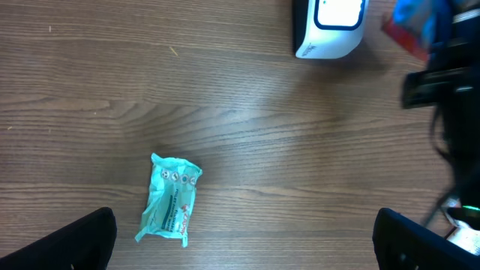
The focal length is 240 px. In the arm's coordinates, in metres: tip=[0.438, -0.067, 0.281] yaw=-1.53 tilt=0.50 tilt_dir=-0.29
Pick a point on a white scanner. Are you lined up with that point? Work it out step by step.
White scanner: pixel (328, 19)
Spot straight below the gripper: (208, 160)
Offset right in the picture ≈ 0.160 m
Offset up in the picture ≈ 0.202 m
Picture right, in the arm's axes = (cos(yaw), sin(yaw)) = (cos(-1.53), sin(-1.53)) = (0.041, -0.999)
Picture up, in the arm's axes = (-sin(yaw), cos(yaw)) = (0.999, 0.041)
Move = offset right * picture right + offset up * picture up = 0.160 * (0.041, -0.999) + 0.202 * (0.999, 0.041) = (0.208, -0.152) m
Goal = tip + move = (0.438, -0.067) + (0.208, -0.152) = (0.646, -0.219) m
Distance to move = sqrt(0.208^2 + (-0.152)^2) = 0.258 m
Lined up (within 0.02 m)? 0.258 >= 0.02, so no
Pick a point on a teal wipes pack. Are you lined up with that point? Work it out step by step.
Teal wipes pack: pixel (175, 172)
Spot straight below the gripper: (208, 160)
Offset right in the picture ≈ -0.048 m
Offset up in the picture ≈ -0.015 m
Picture right, in the arm's axes = (cos(yaw), sin(yaw)) = (cos(-1.53), sin(-1.53)) = (0.041, -0.999)
Picture up, in the arm's axes = (-sin(yaw), cos(yaw)) = (0.999, 0.041)
Move = offset right * picture right + offset up * picture up = -0.048 * (0.041, -0.999) + (-0.015) * (0.999, 0.041) = (-0.017, 0.047) m
Goal = tip + move = (0.438, -0.067) + (-0.017, 0.047) = (0.421, -0.020) m
Distance to move = sqrt((-0.017)^2 + 0.047^2) = 0.050 m
Lined up (within 0.02 m)? 0.050 >= 0.02, so no
